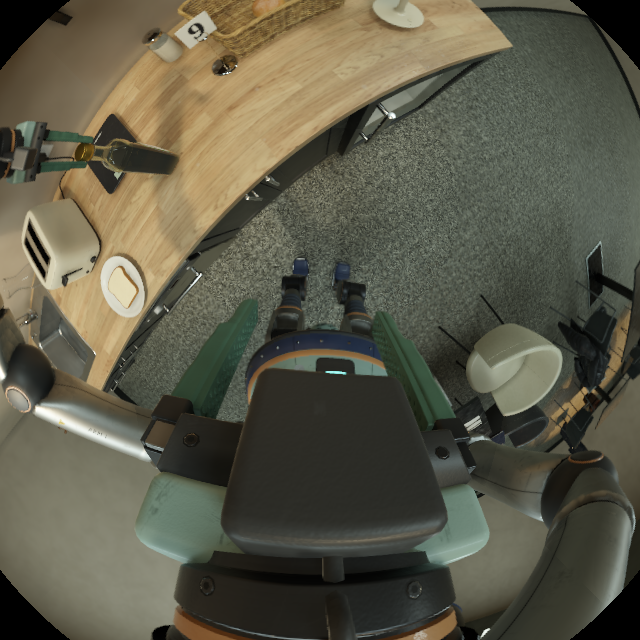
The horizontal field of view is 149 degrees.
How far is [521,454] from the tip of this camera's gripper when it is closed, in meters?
0.294

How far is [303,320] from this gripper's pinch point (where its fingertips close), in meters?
0.673

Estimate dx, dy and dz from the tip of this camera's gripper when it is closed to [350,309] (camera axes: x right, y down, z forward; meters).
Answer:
(0.118, -0.037, 0.748)

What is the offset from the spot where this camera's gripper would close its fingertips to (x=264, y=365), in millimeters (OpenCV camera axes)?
(-111, 95, 316)

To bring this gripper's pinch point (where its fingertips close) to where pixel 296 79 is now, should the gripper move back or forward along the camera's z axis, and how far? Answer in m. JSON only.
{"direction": "forward", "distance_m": 0.197}

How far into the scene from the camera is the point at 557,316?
1659mm

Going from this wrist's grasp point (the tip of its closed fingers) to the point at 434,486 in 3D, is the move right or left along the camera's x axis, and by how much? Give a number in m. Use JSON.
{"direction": "right", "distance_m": 0.019}

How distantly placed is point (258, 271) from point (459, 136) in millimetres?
1610

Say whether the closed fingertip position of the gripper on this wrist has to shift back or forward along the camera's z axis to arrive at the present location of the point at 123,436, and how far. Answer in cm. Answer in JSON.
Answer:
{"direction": "forward", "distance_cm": 5.4}

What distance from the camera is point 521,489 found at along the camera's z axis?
153mm

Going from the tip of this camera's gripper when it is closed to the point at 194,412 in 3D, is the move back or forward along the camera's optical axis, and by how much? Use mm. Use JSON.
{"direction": "back", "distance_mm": 95}

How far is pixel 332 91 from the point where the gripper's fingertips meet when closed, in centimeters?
55.9

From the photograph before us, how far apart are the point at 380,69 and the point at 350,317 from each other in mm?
774

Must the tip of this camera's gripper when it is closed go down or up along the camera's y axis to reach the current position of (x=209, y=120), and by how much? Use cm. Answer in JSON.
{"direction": "up", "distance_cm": 47.1}

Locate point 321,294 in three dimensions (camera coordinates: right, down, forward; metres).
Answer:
(0.010, -0.165, 1.576)

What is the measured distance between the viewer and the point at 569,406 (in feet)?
7.982

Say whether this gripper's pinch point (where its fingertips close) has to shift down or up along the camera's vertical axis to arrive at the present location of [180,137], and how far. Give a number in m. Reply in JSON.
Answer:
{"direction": "up", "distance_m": 0.447}

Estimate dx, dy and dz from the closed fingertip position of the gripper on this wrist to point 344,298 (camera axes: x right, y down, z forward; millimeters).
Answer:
(107, -89, 867)

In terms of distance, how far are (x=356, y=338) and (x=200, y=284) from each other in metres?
1.388

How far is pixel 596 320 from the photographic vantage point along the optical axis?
111.9 cm
